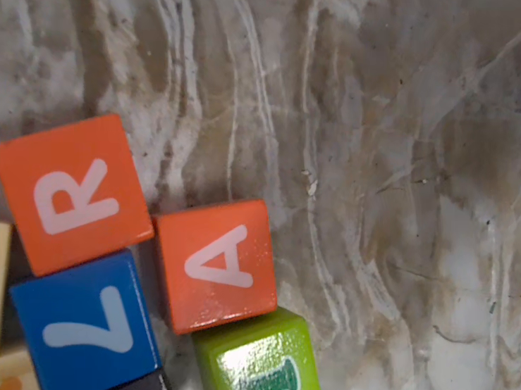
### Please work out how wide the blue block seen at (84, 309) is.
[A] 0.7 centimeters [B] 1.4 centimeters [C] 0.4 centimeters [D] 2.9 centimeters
[D] 2.9 centimeters

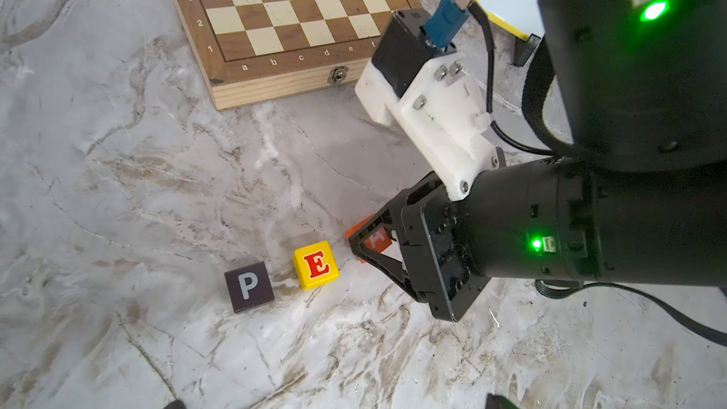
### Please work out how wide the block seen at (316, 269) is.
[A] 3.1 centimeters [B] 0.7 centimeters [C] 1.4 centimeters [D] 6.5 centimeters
[A] 3.1 centimeters

